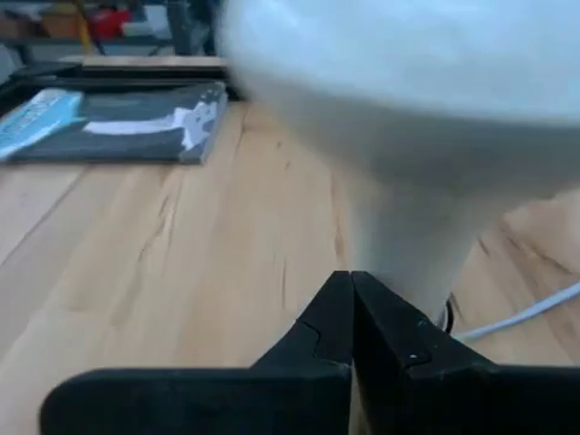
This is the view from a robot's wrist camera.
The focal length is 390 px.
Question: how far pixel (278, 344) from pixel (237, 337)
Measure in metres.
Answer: Around 0.162m.

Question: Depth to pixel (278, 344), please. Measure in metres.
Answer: Looks like 0.065m.

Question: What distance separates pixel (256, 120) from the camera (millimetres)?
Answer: I'd estimate 438mm.

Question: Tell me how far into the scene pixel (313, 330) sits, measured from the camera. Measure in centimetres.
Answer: Estimated at 6.9cm.

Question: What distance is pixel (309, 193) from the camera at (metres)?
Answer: About 0.324m from the camera.

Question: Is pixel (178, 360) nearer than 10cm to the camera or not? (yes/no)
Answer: No.

